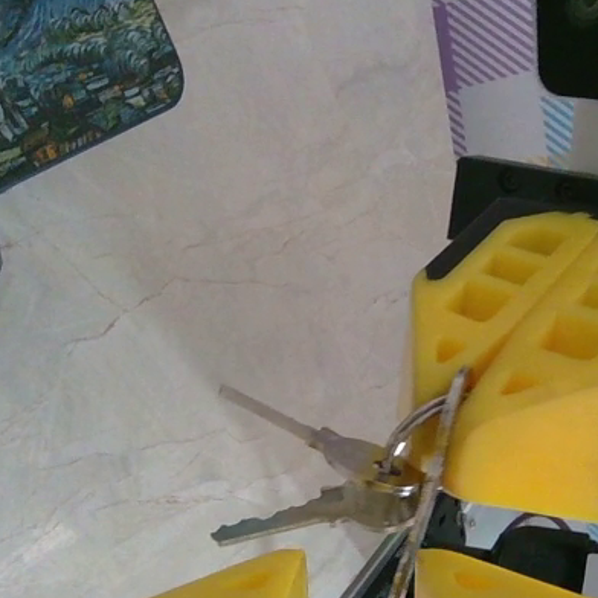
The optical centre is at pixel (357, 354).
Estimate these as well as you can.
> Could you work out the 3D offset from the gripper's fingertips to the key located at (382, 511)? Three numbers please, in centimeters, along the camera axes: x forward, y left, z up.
(0.7, -0.3, 0.9)
